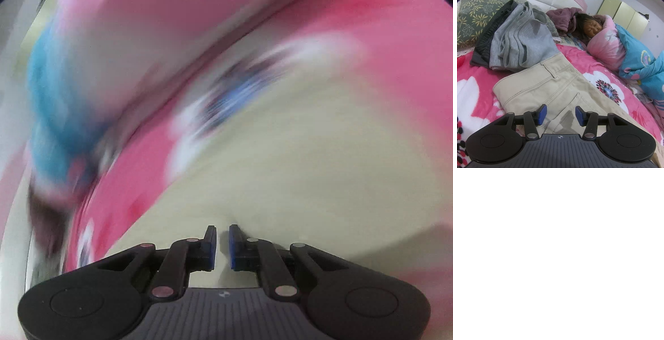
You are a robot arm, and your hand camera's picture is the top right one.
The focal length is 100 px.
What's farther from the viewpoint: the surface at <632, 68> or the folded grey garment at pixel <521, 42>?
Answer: The surface at <632, 68>.
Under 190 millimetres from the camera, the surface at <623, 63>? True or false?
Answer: False.
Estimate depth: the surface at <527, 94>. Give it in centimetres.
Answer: 14.9 centimetres.
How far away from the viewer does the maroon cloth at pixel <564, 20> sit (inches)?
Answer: 20.4 inches.
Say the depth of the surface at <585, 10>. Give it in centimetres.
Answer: 100.9 centimetres.
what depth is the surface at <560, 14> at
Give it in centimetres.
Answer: 51.7 centimetres.
